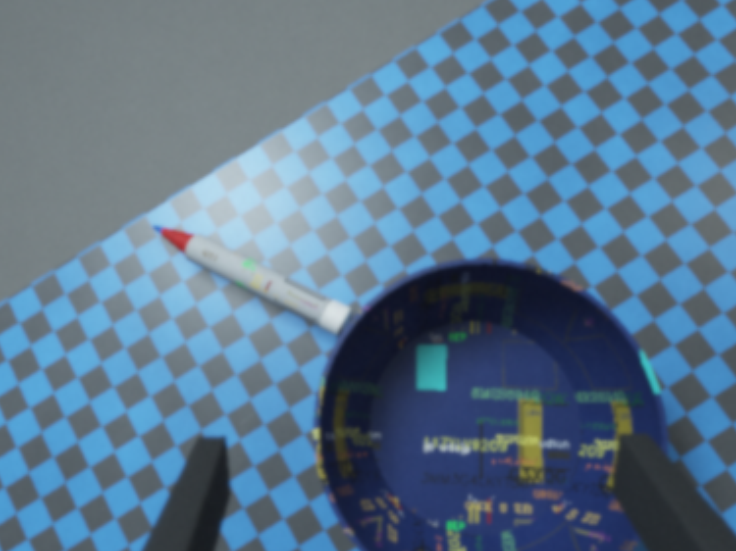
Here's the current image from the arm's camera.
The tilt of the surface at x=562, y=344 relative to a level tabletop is 59 deg.
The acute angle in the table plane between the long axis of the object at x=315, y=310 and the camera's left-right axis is 27 deg.
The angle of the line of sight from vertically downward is 13 deg.
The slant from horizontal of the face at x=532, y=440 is 0 deg.
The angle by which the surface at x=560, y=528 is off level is 60 deg.
